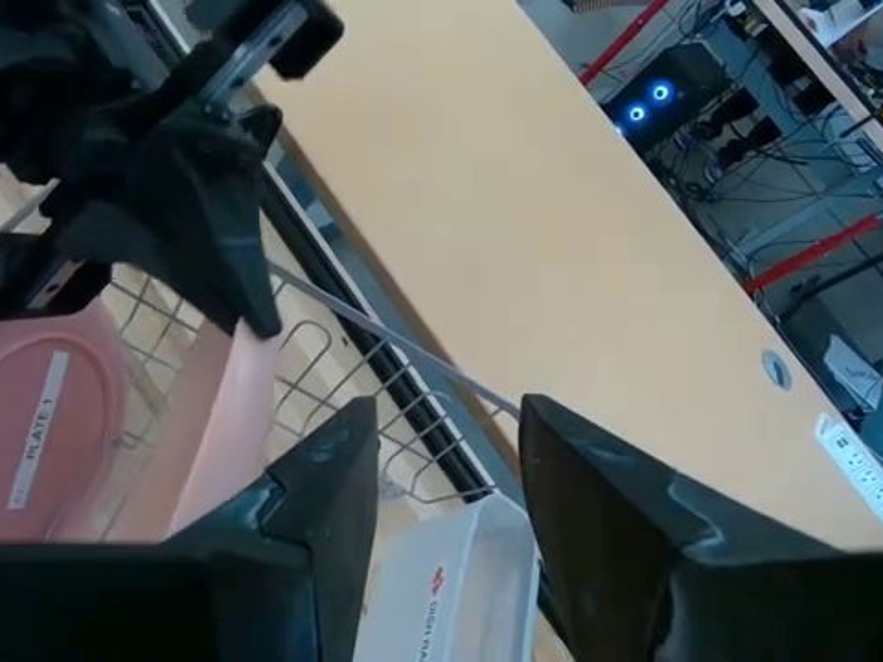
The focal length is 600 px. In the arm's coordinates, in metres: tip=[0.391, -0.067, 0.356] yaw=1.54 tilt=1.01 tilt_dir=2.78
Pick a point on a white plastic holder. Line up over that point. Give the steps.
White plastic holder: pixel (451, 605)
Where the gripper would land: (145, 624)
Gap right in the image ≈ 0.145 m
Gap up in the image ≈ 0.005 m
Image right, in the arm's axes = (cos(yaw), sin(yaw)) = (cos(1.54), sin(1.54)) = (0.031, 1.000)
Image up, in the arm's axes = (-sin(yaw), cos(yaw)) = (-1.000, 0.031)
Move = gap right × image right + gap up × image up = 0.145 × (0.031, 1.000) + 0.005 × (-1.000, 0.031) = (-0.001, 0.145) m
Goal = tip + move = (0.391, -0.067) + (-0.001, 0.145) = (0.390, 0.078) m
Length of the move = √((-0.001)² + 0.145²) = 0.145 m
Lined up before moving (within 0.02 m)? 0.145 ≥ 0.02, so no
